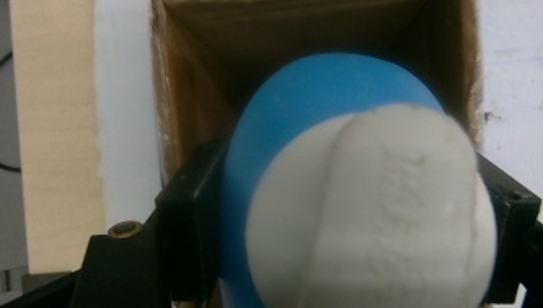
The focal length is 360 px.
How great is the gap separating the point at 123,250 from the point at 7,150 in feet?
4.058

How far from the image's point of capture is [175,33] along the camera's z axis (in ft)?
0.398

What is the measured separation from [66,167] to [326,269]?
315 millimetres

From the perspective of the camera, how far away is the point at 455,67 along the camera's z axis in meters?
0.108

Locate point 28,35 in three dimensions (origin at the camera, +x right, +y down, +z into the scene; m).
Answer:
(-0.211, -0.104, 0.321)

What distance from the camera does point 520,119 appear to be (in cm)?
25.2

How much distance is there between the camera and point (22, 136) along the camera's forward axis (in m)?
0.322

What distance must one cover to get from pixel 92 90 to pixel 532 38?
355 millimetres

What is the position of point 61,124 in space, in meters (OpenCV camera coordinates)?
(-0.180, -0.025, 0.314)

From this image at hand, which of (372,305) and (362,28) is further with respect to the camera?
(362,28)

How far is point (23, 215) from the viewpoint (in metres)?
1.058

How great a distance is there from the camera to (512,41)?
0.253m

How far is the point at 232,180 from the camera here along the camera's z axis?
83mm

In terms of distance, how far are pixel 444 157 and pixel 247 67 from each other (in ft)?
0.458

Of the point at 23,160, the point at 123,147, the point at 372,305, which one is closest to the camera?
the point at 372,305

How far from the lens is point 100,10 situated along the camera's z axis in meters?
0.299

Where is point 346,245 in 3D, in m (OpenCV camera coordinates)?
(0.013, 0.015, 0.058)

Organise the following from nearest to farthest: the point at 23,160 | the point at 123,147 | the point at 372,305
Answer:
the point at 372,305
the point at 123,147
the point at 23,160

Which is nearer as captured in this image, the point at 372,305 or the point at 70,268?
the point at 372,305

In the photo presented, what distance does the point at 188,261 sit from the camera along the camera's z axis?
0.253 ft

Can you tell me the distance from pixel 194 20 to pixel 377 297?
4.18 inches

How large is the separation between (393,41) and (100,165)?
25.1 cm

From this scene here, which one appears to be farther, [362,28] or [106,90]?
[106,90]
